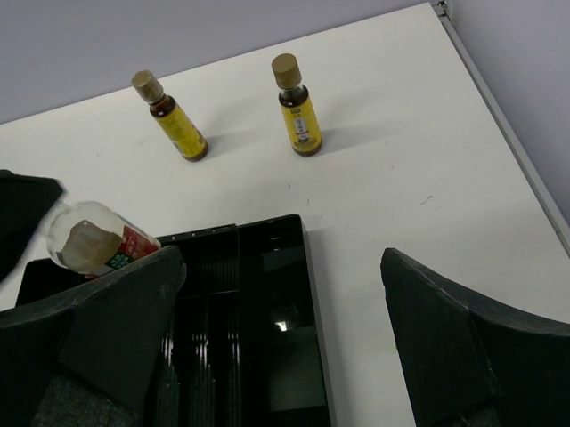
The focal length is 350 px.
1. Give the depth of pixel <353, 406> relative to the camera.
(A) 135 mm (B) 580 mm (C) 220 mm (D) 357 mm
(D) 357 mm
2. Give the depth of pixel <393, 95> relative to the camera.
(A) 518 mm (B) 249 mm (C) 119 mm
(A) 518 mm
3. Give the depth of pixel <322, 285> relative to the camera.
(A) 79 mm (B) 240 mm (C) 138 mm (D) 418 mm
(D) 418 mm
